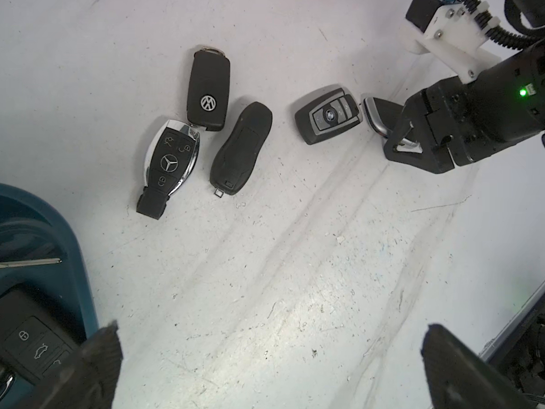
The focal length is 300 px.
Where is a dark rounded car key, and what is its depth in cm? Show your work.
Pixel: (327, 116)
Edges: (317, 98), (336, 135)
Size in the image = √((336 - 317)² + (135 - 98)²) = 42 px
True size ≈ 3.7 cm
Distance = focal length × true size / size in the image = 300 × 3.7 / 42 = 26.4 cm
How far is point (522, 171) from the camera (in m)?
0.41
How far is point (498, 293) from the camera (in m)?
0.36
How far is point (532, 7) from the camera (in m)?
0.17
